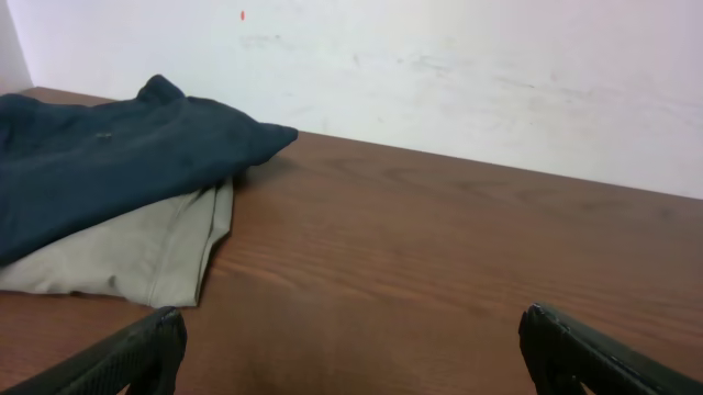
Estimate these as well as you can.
Question: The spot at x=560, y=362 and the spot at x=292, y=286: which is further from the camera?
Answer: the spot at x=292, y=286

Question: Need depth of the spot at x=80, y=264 from the camera.
Answer: 26.0 centimetres

Question: How far away from the viewer does the spot at x=592, y=56 sit?
Answer: 52.7 centimetres

Question: Any idea how far the spot at x=121, y=167 is from the spot at x=278, y=311?
Answer: 19.3 centimetres

